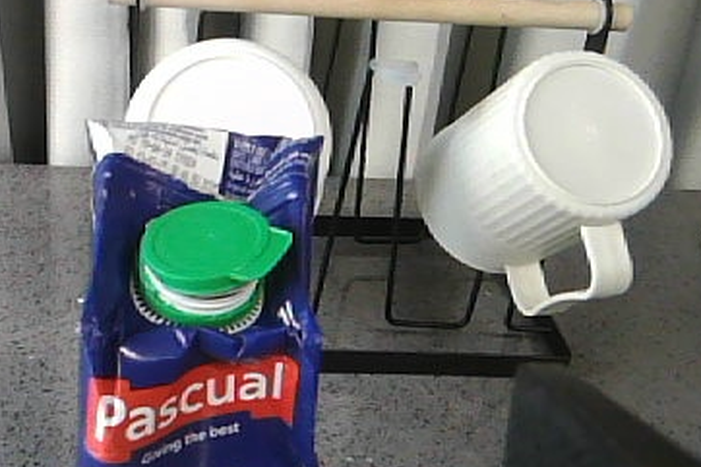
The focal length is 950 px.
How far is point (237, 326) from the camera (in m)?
0.22
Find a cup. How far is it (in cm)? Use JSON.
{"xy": [543, 171], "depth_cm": 38.5}
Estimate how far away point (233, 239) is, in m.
0.22
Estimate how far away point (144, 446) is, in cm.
21.2
